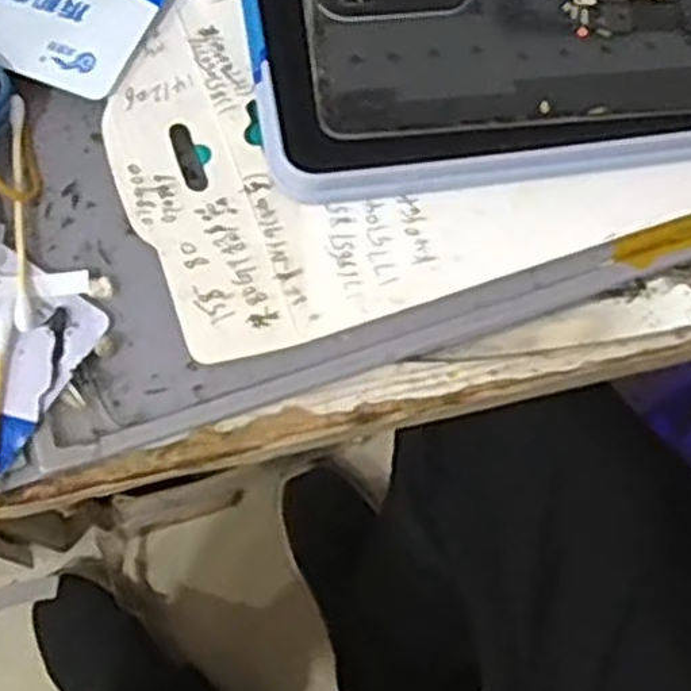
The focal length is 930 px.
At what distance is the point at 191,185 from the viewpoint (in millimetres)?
250

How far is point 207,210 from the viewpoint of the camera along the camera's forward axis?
0.248m

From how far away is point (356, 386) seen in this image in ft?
0.825

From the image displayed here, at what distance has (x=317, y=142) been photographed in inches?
9.63

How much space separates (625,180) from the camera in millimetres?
261

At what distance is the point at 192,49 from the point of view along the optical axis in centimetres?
26.1

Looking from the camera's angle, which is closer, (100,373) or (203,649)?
(100,373)

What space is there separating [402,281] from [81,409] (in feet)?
0.297

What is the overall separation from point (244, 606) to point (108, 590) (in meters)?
0.134

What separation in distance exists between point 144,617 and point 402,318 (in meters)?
0.758

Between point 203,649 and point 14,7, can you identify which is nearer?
point 14,7

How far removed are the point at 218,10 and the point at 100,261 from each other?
0.280 feet

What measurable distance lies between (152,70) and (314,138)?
55mm

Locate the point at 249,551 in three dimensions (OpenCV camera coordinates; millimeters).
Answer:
(-100, 205, 969)

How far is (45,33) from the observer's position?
258 mm

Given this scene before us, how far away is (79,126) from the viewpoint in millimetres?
259

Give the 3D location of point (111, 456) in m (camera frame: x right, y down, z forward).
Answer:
(-0.061, 0.028, 0.239)

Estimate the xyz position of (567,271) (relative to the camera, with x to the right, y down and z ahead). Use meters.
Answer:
(0.059, -0.021, 0.259)

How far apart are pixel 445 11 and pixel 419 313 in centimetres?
8.8

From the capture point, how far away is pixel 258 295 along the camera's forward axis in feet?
0.803
